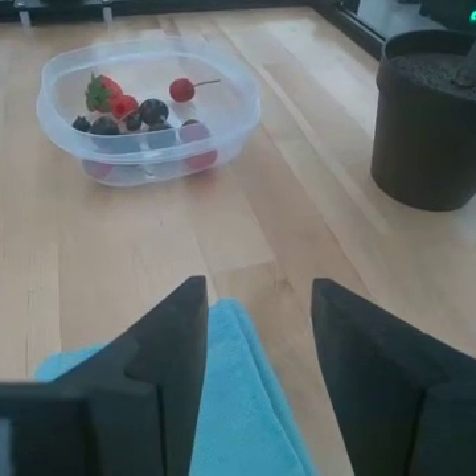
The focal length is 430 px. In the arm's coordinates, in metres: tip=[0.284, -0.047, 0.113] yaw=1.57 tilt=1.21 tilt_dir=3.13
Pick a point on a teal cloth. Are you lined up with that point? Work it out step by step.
Teal cloth: at (249, 442)
Going straight down, the gripper lands at: (238, 466)
Error right in the picture ≈ 0.005 m
Error up in the picture ≈ 0.010 m
Picture right, in the arm's axes = (cos(yaw), sin(yaw)) = (cos(1.57), sin(1.57)) = (0.001, 1.000)
Picture up, in the arm's axes = (-sin(yaw), cos(yaw)) = (-1.000, 0.001)
Move = error right · picture right + error up · picture up = 0.005 · (0.001, 1.000) + 0.010 · (-1.000, 0.001) = (-0.010, 0.005) m
Target = tip + move = (0.284, -0.047) + (-0.010, 0.005) = (0.274, -0.042) m
Distance to move = √((-0.010)² + 0.005²) = 0.011 m
Lined up (within 0.02 m)? 0.011 < 0.02, so yes
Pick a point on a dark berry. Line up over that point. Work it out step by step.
Dark berry: at (152, 110)
Going straight down, the gripper lands at: (238, 466)
Error right in the picture ≈ -0.068 m
Error up in the picture ≈ 0.283 m
Picture right, in the arm's axes = (cos(yaw), sin(yaw)) = (cos(1.57), sin(1.57)) = (0.001, 1.000)
Picture up, in the arm's axes = (-sin(yaw), cos(yaw)) = (-1.000, 0.001)
Move = error right · picture right + error up · picture up = -0.068 · (0.001, 1.000) + 0.283 · (-1.000, 0.001) = (-0.283, -0.068) m
Target = tip + move = (0.284, -0.047) + (-0.283, -0.068) = (0.001, -0.115) m
Distance to move = √((-0.283)² + (-0.068)²) = 0.291 m
Already lined up (within 0.02 m)? 0.291 ≥ 0.02, so no
